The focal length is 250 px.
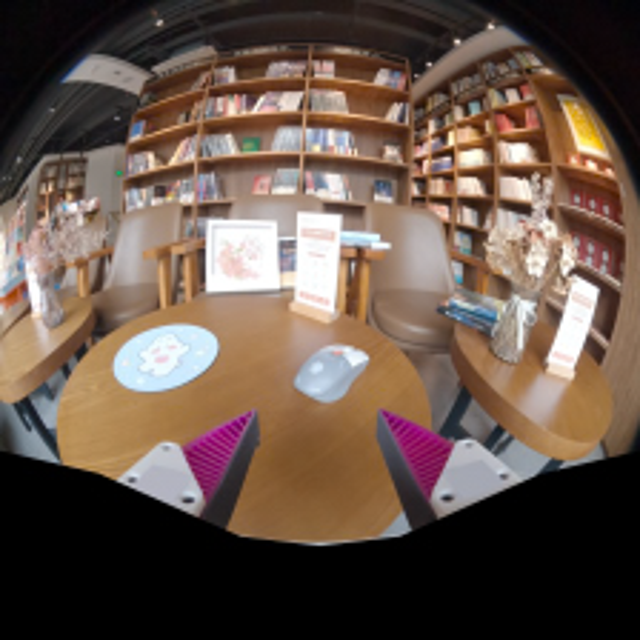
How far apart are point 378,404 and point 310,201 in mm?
1012

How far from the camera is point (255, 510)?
16.5 cm

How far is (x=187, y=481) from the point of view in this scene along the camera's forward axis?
69 millimetres

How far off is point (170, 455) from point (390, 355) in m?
0.380

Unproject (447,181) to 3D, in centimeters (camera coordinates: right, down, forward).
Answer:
(172.4, -186.9, 269.0)

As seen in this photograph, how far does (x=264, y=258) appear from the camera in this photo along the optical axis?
951 millimetres

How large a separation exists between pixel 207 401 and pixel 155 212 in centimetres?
120.0

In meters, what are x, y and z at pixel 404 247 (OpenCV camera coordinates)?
(0.399, -0.341, 1.109)

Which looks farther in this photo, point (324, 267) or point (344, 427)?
point (324, 267)

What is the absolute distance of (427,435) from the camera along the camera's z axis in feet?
0.366

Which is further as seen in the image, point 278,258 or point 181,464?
point 278,258

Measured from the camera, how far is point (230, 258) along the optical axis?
2.958ft

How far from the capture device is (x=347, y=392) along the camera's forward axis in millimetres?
325

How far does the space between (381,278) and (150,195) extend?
2120 millimetres

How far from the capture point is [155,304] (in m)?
0.837

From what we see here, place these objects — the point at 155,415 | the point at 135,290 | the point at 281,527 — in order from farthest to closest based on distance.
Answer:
the point at 135,290 > the point at 155,415 > the point at 281,527

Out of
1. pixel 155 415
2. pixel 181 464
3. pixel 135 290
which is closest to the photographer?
pixel 181 464

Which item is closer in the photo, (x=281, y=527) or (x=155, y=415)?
(x=281, y=527)

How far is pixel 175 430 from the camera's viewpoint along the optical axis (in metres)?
0.232

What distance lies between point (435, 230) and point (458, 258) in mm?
232

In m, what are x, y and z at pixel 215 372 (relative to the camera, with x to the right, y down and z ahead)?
(-0.153, 0.079, 0.338)

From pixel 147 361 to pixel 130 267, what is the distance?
102.7cm

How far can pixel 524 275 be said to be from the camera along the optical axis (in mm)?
325
